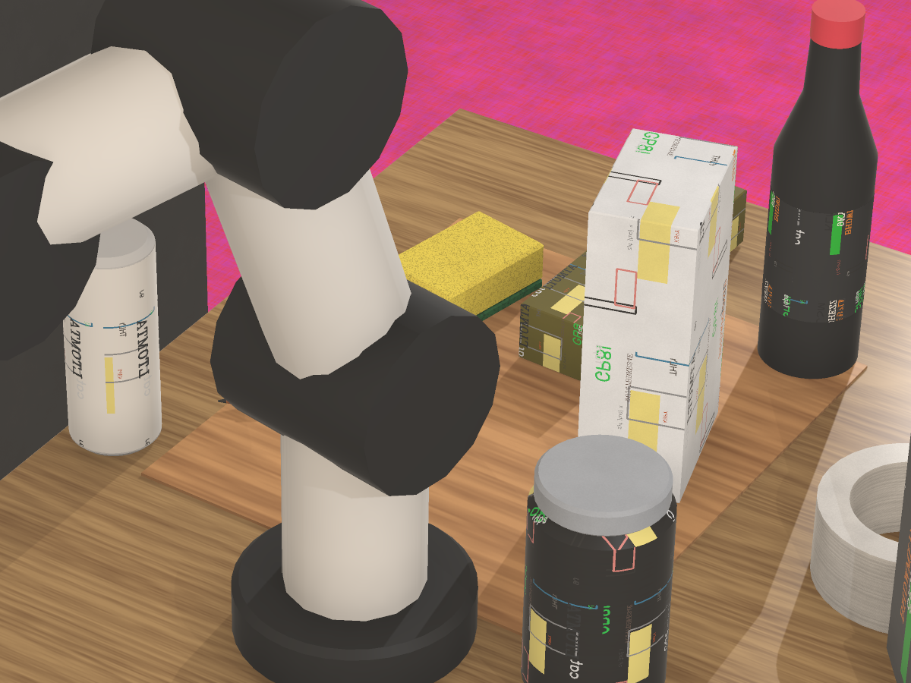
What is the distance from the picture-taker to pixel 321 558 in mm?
1775

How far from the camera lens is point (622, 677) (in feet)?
5.79

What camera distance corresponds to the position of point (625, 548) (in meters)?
1.72

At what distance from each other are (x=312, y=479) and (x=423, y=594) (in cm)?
10.4

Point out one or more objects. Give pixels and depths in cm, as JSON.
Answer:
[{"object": "bottle", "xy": [821, 208], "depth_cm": 197.8}, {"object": "sponge", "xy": [477, 265], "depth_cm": 208.1}]

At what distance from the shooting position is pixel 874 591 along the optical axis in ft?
6.04

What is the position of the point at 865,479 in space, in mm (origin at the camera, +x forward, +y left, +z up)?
(1892, -223, -75)

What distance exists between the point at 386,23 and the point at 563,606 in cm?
33.9

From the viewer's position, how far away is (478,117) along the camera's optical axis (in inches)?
90.26

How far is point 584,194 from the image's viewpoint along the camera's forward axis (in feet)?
7.27

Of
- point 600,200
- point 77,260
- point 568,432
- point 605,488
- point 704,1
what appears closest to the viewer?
point 77,260

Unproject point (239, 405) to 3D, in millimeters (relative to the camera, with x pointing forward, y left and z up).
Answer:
(1754, 109, -32)

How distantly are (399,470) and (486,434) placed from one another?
277 millimetres

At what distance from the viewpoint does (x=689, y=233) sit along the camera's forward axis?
6.039ft

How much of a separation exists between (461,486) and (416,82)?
181.8 centimetres

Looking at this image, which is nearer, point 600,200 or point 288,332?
point 288,332

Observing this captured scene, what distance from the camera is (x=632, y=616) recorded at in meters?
1.74

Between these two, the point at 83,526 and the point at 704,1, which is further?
the point at 704,1
